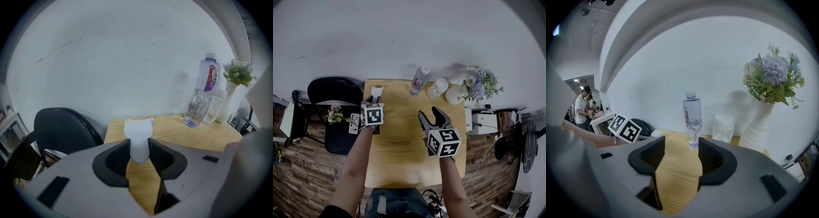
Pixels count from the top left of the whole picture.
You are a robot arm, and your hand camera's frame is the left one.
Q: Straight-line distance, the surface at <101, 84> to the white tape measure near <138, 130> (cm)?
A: It comes to 14.9 cm.
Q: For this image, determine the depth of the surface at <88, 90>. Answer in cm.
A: The camera is 15.4 cm from the surface at <88, 90>.
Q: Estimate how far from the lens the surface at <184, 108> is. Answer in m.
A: Roughly 0.235 m.
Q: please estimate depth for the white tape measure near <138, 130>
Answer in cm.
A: Looks like 11.2 cm.
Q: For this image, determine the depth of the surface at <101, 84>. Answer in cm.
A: The depth is 15.4 cm.
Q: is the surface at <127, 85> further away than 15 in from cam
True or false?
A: false
